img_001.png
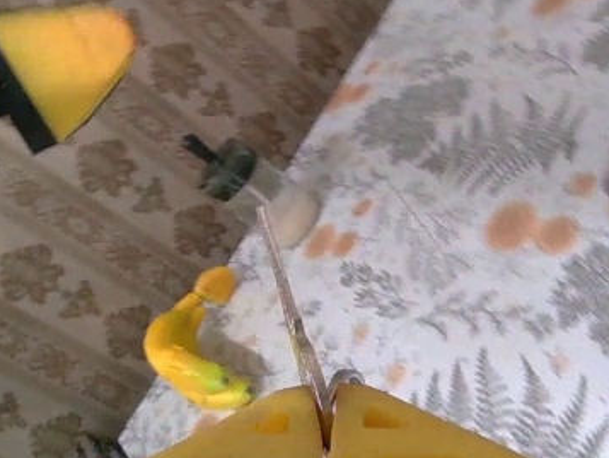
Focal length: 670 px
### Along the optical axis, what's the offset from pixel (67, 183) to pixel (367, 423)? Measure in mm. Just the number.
-658

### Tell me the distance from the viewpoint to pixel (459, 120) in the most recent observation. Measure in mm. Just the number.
581

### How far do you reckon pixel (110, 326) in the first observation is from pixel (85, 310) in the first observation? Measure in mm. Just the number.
35

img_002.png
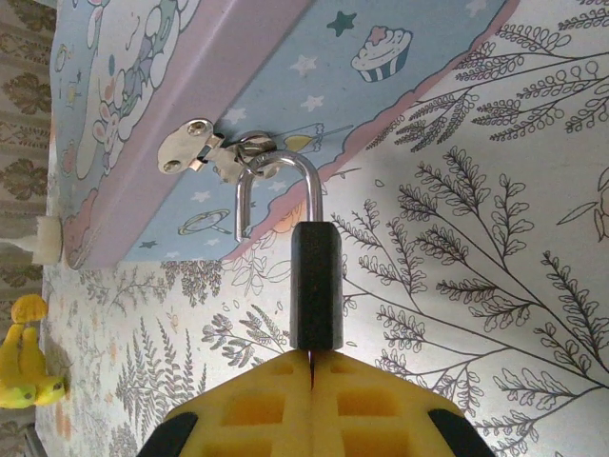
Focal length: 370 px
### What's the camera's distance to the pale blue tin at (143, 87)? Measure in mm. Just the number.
102

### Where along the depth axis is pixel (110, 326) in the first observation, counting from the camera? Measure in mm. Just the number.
786

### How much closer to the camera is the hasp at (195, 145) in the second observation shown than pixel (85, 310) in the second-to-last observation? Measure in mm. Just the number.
665

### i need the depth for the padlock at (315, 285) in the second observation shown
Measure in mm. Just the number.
87

